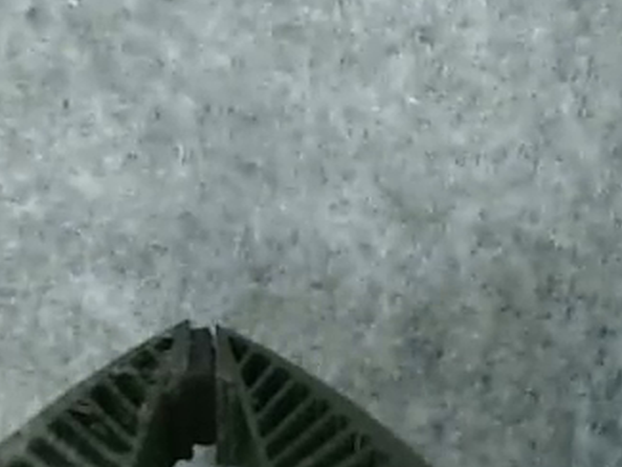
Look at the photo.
<question>At what distance from the camera does the surface at 184,251 appear (inches)? Round it.</question>
<answer>5 inches</answer>
<question>distance camera the surface at 477,456
In inches, please. Round it.</question>
<answer>6 inches</answer>
<question>Measure the surface at 450,44 to the surface at 477,456, straight line. In inches, please. Round it.</question>
<answer>3 inches</answer>
<question>What's the front-to-back distance from the surface at 169,389 to the surface at 196,62, relative to the camera (inches)? Round it.</question>
<answer>1 inch</answer>
<question>From this vantage point, how far off is the surface at 23,163 (inches)? Round it.</question>
<answer>5 inches</answer>
<question>Find the distance between the surface at 48,326 and the camera. In inches, please. Round it.</question>
<answer>5 inches</answer>
<question>Please tell me the depth of the surface at 450,44 as seen from the camera. In inches, please. Round it.</question>
<answer>6 inches</answer>
<question>Measure the surface at 169,389 to the surface at 184,251, straight line. In inches, please. Round it.</question>
<answer>1 inch</answer>
